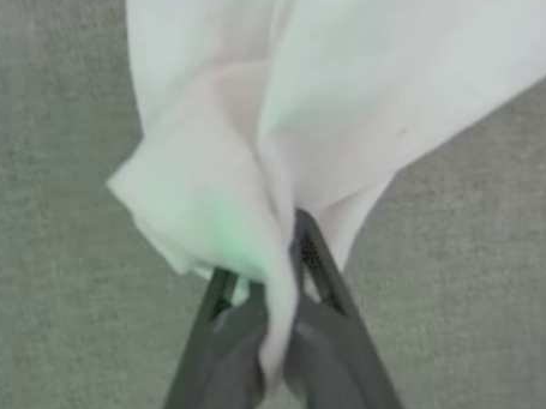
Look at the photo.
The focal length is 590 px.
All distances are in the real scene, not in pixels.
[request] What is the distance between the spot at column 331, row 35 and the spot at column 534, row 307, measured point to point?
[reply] I get 3.8 inches.
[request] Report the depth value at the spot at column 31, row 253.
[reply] I'd say 5.6 inches.
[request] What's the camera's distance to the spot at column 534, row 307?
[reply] Approximately 6.4 inches.
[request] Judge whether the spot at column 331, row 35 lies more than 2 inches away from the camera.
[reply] Yep
